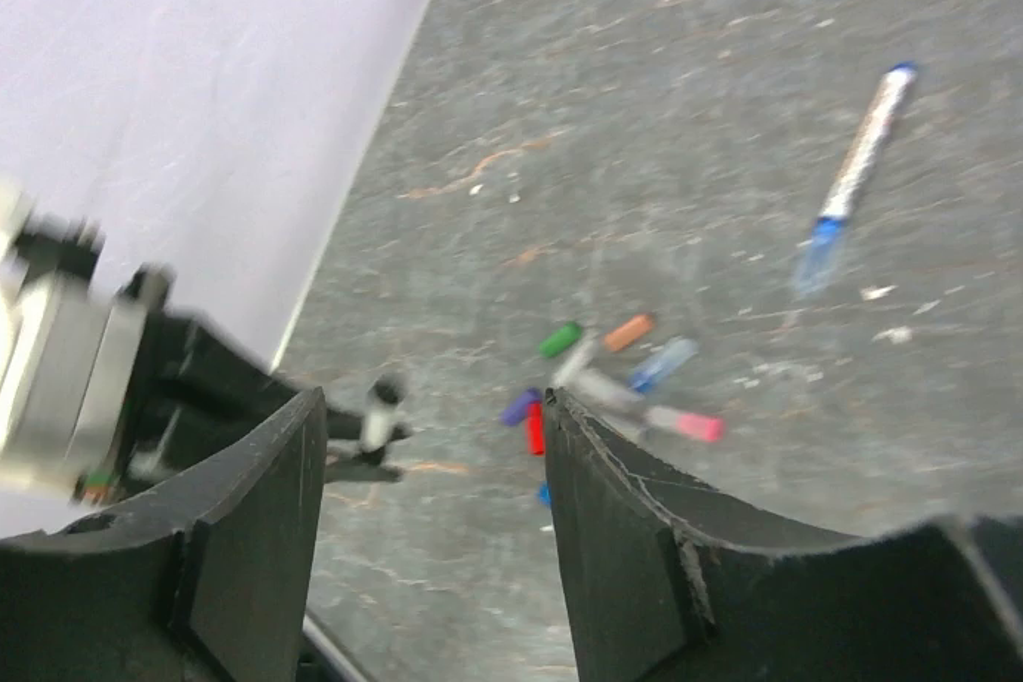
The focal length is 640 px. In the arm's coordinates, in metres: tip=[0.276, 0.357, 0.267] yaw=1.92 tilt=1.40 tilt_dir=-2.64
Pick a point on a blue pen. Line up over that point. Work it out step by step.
Blue pen: pixel (812, 271)
Where the gripper would land: (772, 530)
Offset right in the picture ≈ 0.050 m
Offset up in the picture ≈ 0.131 m
Picture right, in the arm's axes = (cos(yaw), sin(yaw)) = (cos(1.92), sin(1.92)) = (-0.342, 0.940)
Picture up, in the arm's axes = (-sin(yaw), cos(yaw)) = (-0.940, -0.342)
Move = offset right × picture right + offset up × picture up = 0.050 × (-0.342, 0.940) + 0.131 × (-0.940, -0.342) = (-0.140, 0.002) m
Goal = tip + move = (0.276, 0.357) + (-0.140, 0.002) = (0.136, 0.359) m
Distance to move = √((-0.140)² + 0.002²) = 0.140 m
Lined up before moving (within 0.02 m)? 0.140 ≥ 0.02, so no
